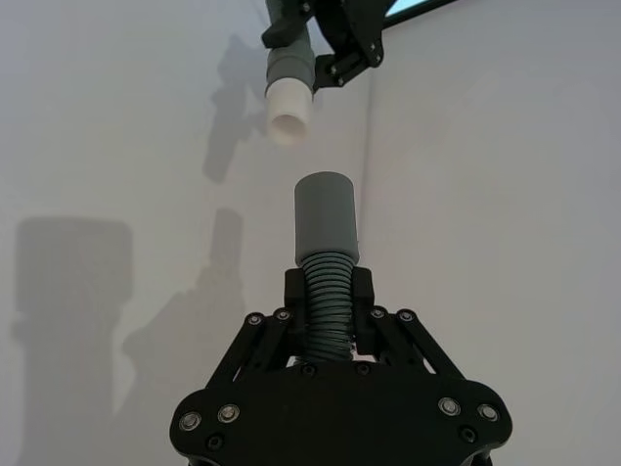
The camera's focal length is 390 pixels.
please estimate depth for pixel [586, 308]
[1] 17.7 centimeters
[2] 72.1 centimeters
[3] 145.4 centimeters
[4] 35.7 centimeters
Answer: [4] 35.7 centimeters
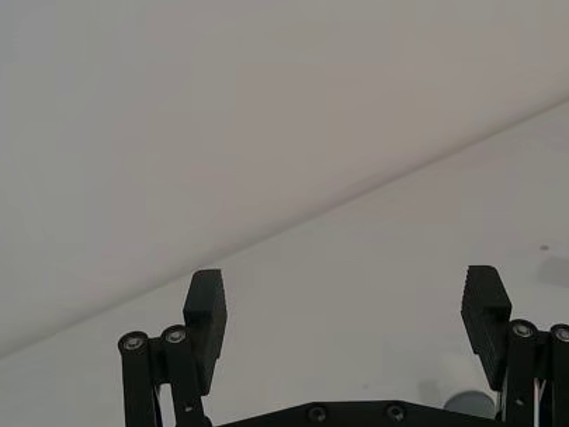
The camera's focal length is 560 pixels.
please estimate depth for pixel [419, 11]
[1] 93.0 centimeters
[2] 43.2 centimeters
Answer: [2] 43.2 centimeters
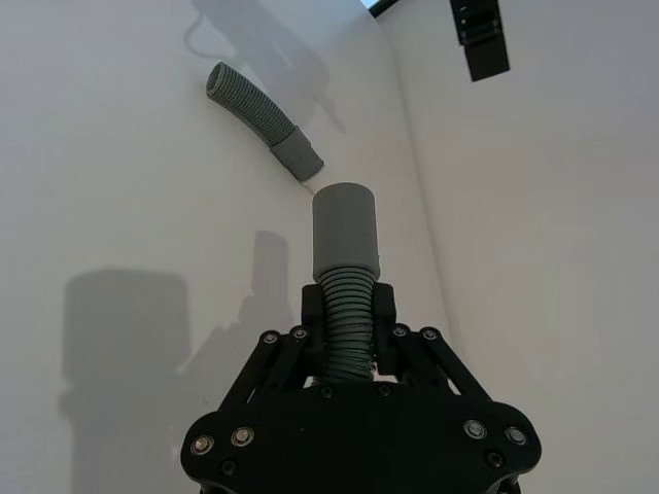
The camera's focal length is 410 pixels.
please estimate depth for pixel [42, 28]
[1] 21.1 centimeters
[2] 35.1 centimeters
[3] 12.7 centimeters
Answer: [1] 21.1 centimeters
